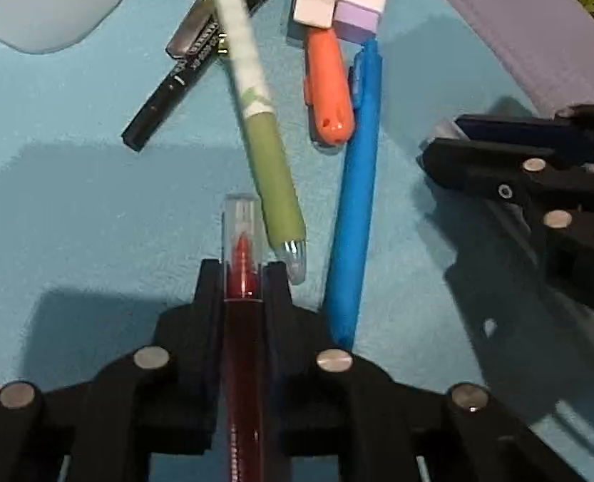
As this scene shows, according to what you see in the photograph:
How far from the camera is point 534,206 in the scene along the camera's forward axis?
0.346 ft

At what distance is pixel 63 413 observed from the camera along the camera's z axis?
0.068m

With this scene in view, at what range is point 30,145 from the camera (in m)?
0.129

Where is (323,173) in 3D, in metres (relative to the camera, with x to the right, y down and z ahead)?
(0.009, -0.023, 0.150)

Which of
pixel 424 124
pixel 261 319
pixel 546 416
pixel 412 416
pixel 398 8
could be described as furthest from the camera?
pixel 398 8

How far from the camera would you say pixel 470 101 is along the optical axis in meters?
0.178

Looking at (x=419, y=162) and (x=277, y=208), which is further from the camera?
(x=419, y=162)

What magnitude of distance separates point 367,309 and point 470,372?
0.044 m

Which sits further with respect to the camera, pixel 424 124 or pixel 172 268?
pixel 424 124

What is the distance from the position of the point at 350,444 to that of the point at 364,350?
0.206 ft

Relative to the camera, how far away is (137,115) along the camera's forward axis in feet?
0.451

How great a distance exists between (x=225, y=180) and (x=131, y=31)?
79 mm

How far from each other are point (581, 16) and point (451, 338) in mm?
269

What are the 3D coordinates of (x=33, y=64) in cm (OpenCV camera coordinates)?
(-10.4, -6.7, 14.0)

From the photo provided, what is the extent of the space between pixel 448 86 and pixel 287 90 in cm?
7.5

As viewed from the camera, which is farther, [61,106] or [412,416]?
[61,106]

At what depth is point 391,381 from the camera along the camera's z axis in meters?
0.080

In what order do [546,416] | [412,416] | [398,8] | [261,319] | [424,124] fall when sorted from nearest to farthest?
1. [412,416]
2. [261,319]
3. [546,416]
4. [424,124]
5. [398,8]

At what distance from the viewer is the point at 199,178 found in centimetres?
13.9

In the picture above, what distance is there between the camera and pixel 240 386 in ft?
0.366

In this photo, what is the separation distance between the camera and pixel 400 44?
0.597 feet

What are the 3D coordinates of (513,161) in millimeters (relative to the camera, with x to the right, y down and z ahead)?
(69, -22, 124)

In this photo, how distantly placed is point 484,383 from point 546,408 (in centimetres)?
3.3
